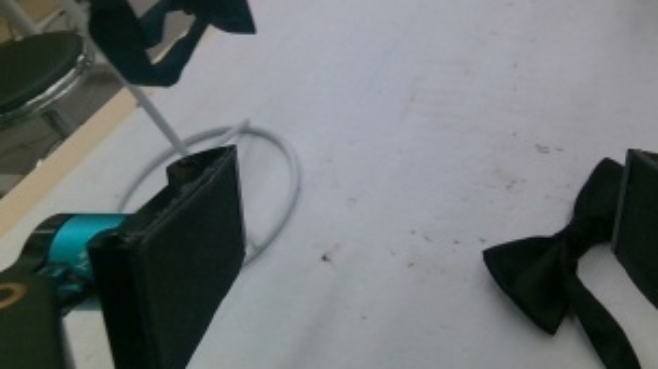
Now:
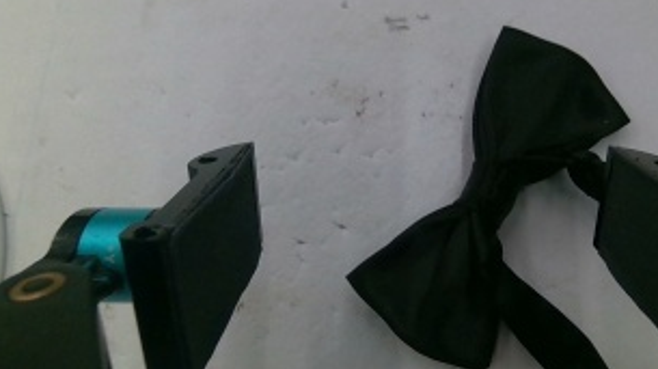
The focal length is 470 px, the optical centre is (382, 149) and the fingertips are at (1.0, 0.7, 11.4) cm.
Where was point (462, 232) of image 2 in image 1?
[554, 249]
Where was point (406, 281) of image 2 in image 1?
[513, 270]
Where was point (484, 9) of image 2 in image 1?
[596, 152]
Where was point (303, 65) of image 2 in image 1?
[482, 157]
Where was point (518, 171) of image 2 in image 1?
[599, 227]
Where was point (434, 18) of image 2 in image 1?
[565, 151]
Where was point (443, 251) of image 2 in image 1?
[538, 257]
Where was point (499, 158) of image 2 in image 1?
[588, 214]
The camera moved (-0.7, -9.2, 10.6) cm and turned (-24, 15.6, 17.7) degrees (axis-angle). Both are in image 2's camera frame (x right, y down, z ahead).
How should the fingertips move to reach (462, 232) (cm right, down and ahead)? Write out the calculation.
In image 1: (554, 249)
Lens distortion: small
Without the rotation = (554, 249) rotated by (24, -15.6, -17.7) degrees = (412, 15)
Disparity in y = 15 − 232 = -217 px
Pixels from centre = 15 − 149 = -134 px
Depth = (focal length × move down − pixels from centre × move ahead) ÷ disparity = (470 × (-9.2) − (-134) × 10.6) ÷ (-217) = (-4324 − (-1420.4)) ÷ (-217) = -2903.6 ÷ (-217) = 13.4 cm
Right of the camera = (x − centre x) × depth ÷ focal length = (462 − 382) × 13.4 ÷ 470 = 2.3 cm
Down from the camera = (y − centre y) × depth ÷ focal length = (232 − 149) × 13.4 ÷ 470 = 2.4 cm
Offset = (right, down, depth) − fingertips = (2.3, 2.4, 13.4) − (1.0, 0.7, 11.4) = (1.3, 1.7, 2.0) cm
Would the fingertips close on that exact spot? no
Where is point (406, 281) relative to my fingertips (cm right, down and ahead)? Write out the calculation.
In image 1: (513, 270)
Lens distortion: small
Without the rotation = (513, 270) rotated by (24, -15.6, -17.7) degrees = (381, 47)
Disparity in y = 47 − 281 = -234 px
Pixels from centre = 47 − 149 = -102 px
Depth = (focal length × move down − pixels from centre × move ahead) ÷ disparity = (470 × (-9.2) − (-102) × 10.6) ÷ (-234) = (-4324 − (-1081.2)) ÷ (-234) = -3242.8 ÷ (-234) = 13.9 cm
Right of the camera = (x − centre x) × depth ÷ focal length = (406 − 382) × 13.9 ÷ 470 = 0.7 cm
Down from the camera = (y − centre y) × depth ÷ focal length = (281 − 149) × 13.9 ÷ 470 = 3.9 cm
Offset = (right, down, depth) − fingertips = (0.7, 3.9, 13.9) − (1.0, 0.7, 11.4) = (-0.3, 3.2, 2.5) cm
Would the fingertips close on that exact spot? no
